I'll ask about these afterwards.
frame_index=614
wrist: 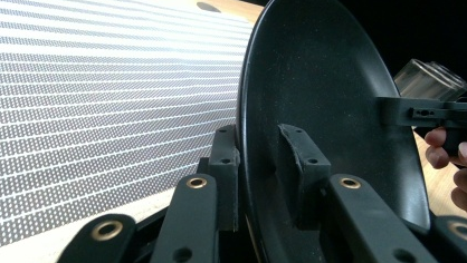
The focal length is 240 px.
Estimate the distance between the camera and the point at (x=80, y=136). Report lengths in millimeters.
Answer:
164 millimeters.
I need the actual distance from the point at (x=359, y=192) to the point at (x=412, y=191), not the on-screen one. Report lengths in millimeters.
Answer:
174 millimeters.
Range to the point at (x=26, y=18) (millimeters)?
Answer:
221 millimeters.
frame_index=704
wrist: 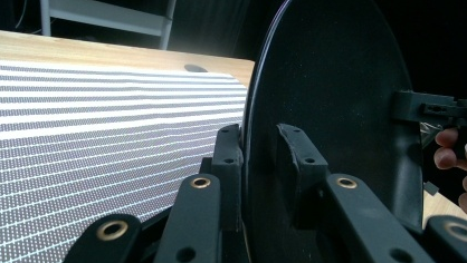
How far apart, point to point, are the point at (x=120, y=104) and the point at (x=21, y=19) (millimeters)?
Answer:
1737 millimeters.
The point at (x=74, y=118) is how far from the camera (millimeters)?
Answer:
255 millimeters.
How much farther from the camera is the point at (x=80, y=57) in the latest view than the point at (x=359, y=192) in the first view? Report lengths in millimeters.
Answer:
299 millimeters.
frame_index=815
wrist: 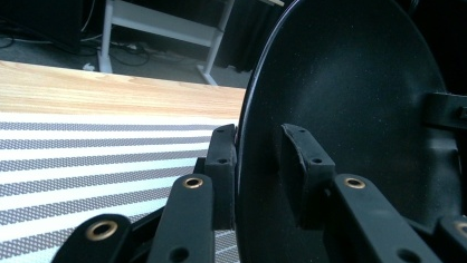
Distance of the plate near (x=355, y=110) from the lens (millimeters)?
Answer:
166 millimeters.
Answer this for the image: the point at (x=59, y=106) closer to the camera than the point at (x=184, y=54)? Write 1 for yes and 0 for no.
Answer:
1
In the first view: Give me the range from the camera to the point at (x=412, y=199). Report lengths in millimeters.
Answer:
193 millimeters.
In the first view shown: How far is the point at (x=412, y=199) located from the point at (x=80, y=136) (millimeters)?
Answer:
254 millimeters.
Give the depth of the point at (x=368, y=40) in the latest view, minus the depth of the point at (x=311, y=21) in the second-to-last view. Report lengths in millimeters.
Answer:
27 millimeters.
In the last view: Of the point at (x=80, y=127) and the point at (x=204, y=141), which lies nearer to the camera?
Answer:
The point at (x=80, y=127).
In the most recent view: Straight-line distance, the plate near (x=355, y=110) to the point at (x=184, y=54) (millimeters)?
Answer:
2079 millimeters.
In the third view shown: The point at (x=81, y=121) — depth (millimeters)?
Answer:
244 millimeters.
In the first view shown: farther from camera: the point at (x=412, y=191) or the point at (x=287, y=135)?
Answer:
The point at (x=412, y=191).
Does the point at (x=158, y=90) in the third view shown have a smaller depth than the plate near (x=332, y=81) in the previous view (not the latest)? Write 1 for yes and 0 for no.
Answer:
0
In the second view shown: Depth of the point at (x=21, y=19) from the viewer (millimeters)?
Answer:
1461 millimeters.
